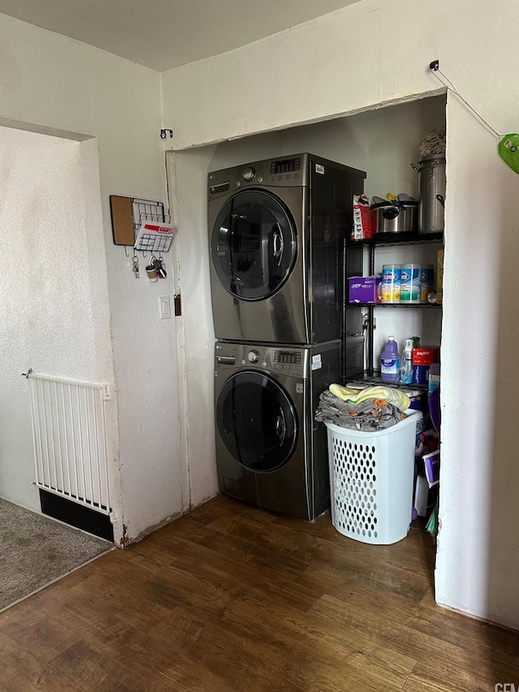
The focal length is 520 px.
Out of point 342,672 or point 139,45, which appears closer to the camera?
point 342,672

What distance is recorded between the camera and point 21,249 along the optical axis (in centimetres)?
264

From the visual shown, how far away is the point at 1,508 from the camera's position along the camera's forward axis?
115 inches

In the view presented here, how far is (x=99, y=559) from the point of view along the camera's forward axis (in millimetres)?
2327

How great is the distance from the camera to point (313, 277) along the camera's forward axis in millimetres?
2409

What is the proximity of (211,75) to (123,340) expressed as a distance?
1.26 meters

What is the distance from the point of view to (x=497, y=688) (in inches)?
60.3

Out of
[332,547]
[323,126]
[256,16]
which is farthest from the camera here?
[323,126]

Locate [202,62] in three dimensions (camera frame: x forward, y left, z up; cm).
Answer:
(236, 26, 128)

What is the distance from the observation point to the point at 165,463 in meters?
2.61

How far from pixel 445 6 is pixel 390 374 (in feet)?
5.19

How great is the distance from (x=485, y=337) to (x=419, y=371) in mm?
840

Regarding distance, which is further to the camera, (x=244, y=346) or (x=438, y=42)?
(x=244, y=346)

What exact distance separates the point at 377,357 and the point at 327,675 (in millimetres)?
1659

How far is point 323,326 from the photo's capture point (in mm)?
2508

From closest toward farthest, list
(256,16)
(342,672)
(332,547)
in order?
(342,672)
(256,16)
(332,547)

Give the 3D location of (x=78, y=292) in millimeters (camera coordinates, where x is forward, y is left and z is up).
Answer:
(2428, 844, 248)

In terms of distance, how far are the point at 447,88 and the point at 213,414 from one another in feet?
6.28

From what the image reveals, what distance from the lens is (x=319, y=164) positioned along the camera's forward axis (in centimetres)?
239

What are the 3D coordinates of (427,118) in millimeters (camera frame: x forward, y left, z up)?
(2581, -838, 1131)

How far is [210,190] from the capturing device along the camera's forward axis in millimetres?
2677

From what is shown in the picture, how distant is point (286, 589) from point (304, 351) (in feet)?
3.36

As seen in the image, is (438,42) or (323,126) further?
(323,126)
